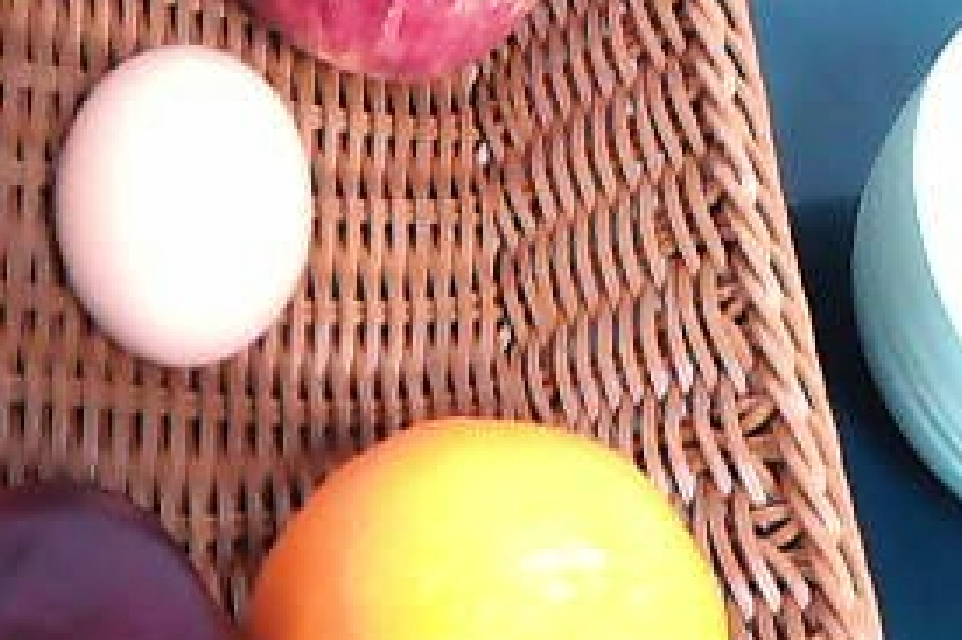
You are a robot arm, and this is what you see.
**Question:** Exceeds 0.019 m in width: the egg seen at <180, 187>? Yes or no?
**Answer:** Yes

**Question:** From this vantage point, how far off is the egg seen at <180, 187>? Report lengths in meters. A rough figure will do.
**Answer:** 0.27 m

